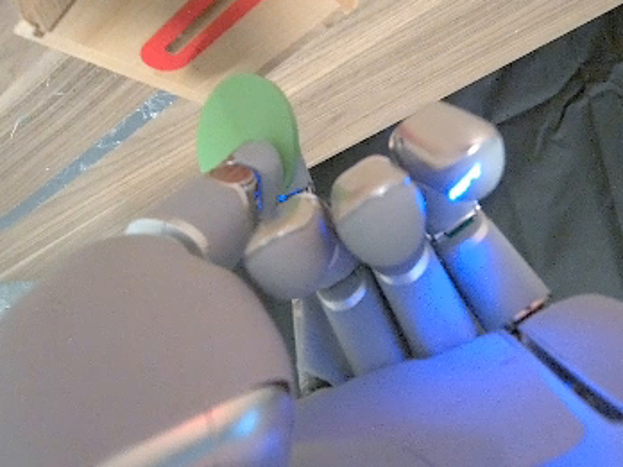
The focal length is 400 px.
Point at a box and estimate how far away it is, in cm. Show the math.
Location: (172, 2)
Edges: (20, 20), (328, 20)
Size in pixels = 328 - 20 = 308 px
Real size ≈ 10.7 cm
Distance = focal length · real size / size in pixels = 400 · 10.7 / 308 = 13.9 cm
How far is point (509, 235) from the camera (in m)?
0.48
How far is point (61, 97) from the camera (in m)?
0.28
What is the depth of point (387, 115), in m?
0.47
